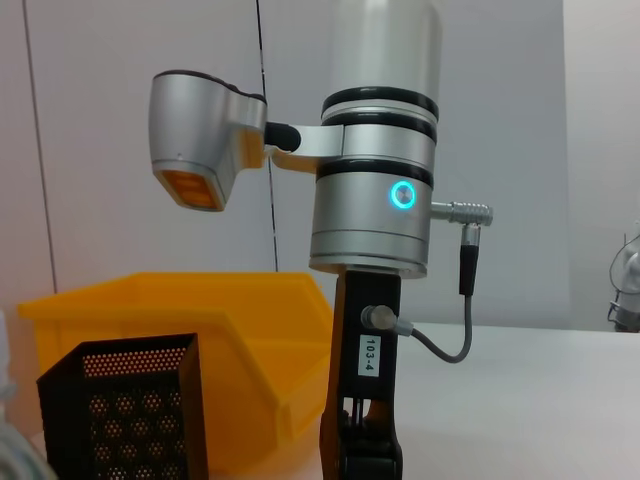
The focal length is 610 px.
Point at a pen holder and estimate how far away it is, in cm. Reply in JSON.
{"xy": [121, 411], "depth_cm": 31.2}
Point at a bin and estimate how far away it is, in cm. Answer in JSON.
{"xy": [231, 341], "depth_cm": 39.4}
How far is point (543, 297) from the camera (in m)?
0.770
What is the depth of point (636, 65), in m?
2.121
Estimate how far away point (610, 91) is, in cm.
215.5
